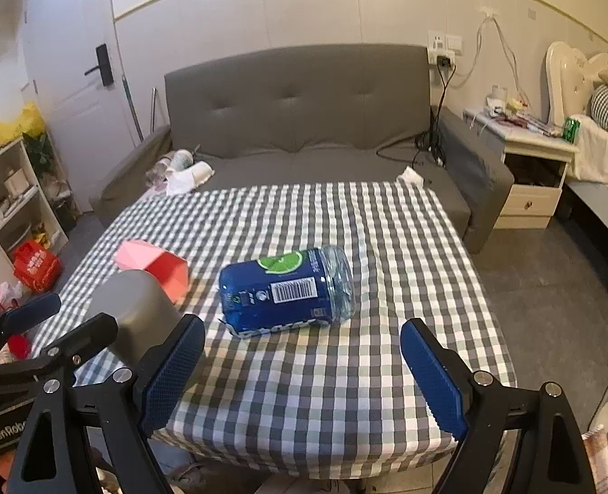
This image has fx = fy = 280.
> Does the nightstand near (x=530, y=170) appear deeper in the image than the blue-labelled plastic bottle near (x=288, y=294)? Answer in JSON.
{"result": true}
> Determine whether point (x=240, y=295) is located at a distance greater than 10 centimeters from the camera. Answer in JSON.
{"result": true}
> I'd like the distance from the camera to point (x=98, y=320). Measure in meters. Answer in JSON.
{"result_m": 0.118}
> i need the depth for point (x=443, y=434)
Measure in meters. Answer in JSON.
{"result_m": 0.159}
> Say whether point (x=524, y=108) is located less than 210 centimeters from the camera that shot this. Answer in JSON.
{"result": true}
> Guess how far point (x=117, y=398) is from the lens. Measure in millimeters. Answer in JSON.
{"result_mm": 57}
